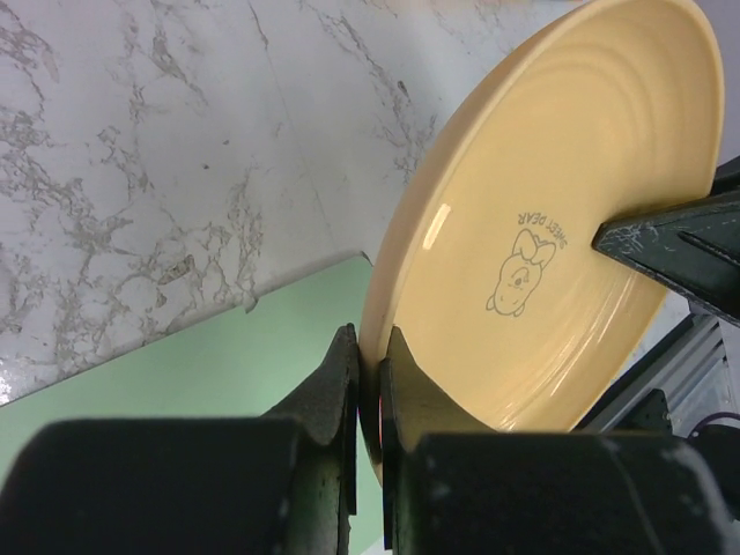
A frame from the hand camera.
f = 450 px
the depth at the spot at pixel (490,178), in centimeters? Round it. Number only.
15

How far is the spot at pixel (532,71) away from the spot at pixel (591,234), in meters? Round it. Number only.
0.10

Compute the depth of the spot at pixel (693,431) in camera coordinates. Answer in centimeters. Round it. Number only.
64

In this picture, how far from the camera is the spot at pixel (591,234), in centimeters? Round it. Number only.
21

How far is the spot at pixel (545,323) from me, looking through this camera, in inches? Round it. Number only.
8

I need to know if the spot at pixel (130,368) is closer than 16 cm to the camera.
no

